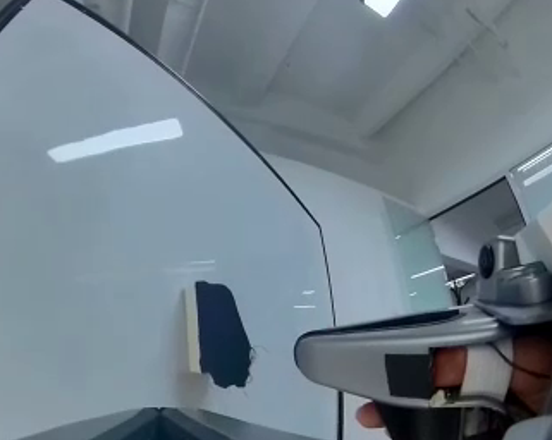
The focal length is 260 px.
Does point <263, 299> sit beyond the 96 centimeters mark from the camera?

no

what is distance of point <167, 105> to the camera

0.426 meters

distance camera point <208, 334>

0.289 meters

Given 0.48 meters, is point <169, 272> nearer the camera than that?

yes

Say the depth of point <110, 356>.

0.180 meters

